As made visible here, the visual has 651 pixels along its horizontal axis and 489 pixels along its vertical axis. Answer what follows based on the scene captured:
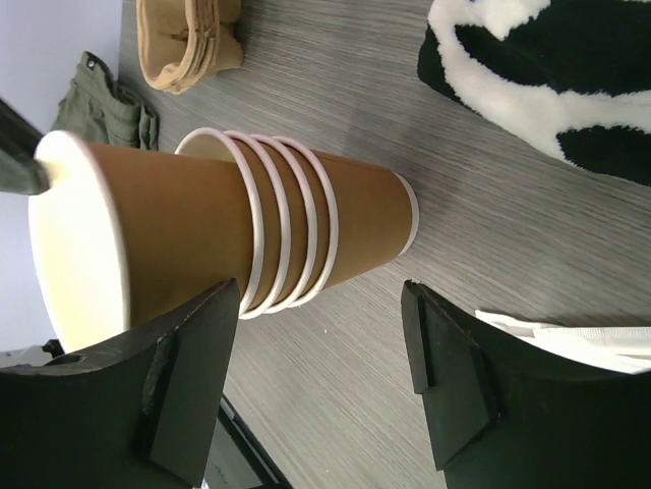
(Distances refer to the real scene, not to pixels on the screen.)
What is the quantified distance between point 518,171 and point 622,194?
0.153 feet

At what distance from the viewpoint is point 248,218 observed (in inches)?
5.88

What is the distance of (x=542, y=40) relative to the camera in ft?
0.52

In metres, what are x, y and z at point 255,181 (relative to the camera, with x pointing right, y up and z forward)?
(-0.027, 0.024, 0.152)

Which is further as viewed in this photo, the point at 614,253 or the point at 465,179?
the point at 465,179

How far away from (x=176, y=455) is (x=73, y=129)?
25.04 inches

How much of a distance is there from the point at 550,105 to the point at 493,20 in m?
0.04

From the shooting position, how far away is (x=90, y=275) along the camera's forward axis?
13.9 centimetres

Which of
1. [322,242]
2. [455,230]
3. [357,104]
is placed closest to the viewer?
[322,242]

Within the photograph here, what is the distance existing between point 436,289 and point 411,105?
0.12 metres

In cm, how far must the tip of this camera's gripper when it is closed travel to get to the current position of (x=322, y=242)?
2.9

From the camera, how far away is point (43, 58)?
56.7cm

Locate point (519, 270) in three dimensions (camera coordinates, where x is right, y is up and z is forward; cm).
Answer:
(10.2, -1.4, 21.1)

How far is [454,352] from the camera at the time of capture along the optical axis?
0.10 metres

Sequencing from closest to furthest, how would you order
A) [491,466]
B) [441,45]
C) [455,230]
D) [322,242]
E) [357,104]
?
[491,466] < [322,242] < [441,45] < [455,230] < [357,104]

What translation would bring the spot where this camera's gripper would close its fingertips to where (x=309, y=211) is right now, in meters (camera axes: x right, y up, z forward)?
(-0.004, 0.031, 0.016)

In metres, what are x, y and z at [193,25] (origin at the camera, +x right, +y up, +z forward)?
(-0.101, 0.166, 0.300)

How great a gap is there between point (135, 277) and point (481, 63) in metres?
0.18

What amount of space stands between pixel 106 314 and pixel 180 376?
4.9cm

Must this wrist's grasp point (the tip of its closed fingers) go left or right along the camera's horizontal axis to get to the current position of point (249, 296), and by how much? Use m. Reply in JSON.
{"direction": "left", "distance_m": 0.027}

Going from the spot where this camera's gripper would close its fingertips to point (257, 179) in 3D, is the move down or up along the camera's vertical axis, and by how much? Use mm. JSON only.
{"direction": "up", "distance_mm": 43}

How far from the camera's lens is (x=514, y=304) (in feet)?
0.70

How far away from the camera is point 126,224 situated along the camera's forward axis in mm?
115

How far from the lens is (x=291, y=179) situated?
6.52 inches

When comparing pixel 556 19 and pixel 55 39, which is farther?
pixel 55 39

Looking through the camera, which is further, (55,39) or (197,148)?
(55,39)

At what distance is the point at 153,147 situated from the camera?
1.652ft
